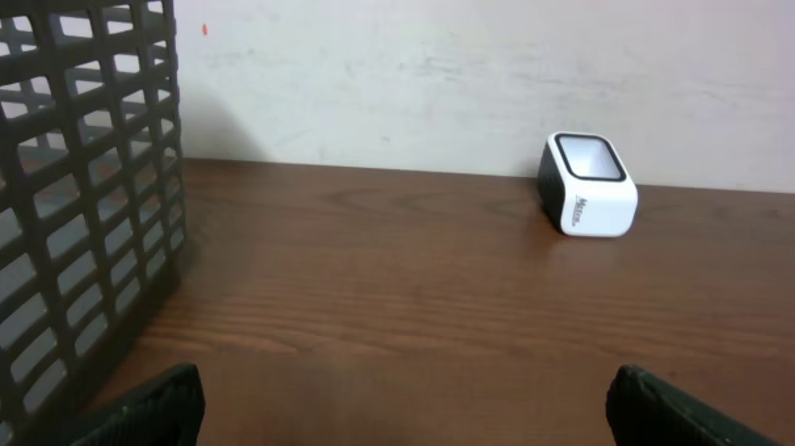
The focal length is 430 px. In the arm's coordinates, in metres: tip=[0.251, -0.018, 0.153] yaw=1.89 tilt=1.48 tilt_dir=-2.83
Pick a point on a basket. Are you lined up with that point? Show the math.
Basket: pixel (83, 185)
Where the gripper would land if lowered straight down: below the picture
Error right in the picture ~ -0.160 m
Error up in the picture ~ 0.131 m
Picture right, in the arm's axes = (cos(yaw), sin(yaw)) = (cos(1.89), sin(1.89)) = (-0.314, 0.949)
Picture up, in the arm's axes = (-sin(yaw), cos(yaw)) = (-0.949, -0.314)
Move = error right * picture right + error up * picture up = -0.160 * (-0.314, 0.949) + 0.131 * (-0.949, -0.314) = (-0.074, -0.193) m
Target = tip + move = (0.251, -0.018) + (-0.074, -0.193) = (0.177, -0.211) m
Length of the move = sqrt((-0.074)**2 + (-0.193)**2) = 0.207 m
Lined up (within 0.02 m)? 0.207 >= 0.02, so no
